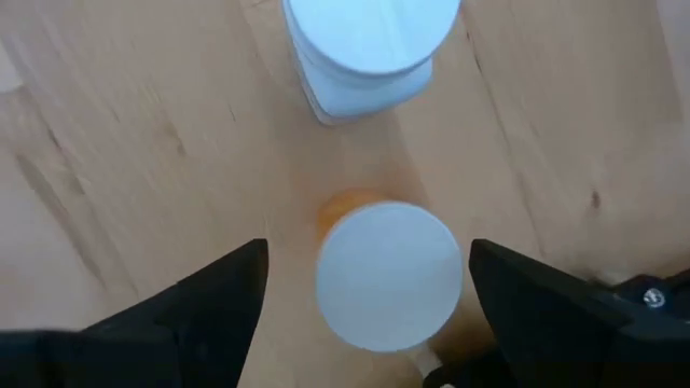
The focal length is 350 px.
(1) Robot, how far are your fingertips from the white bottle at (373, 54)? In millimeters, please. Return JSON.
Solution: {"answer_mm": 60}
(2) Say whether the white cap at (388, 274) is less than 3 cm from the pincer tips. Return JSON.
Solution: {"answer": true}
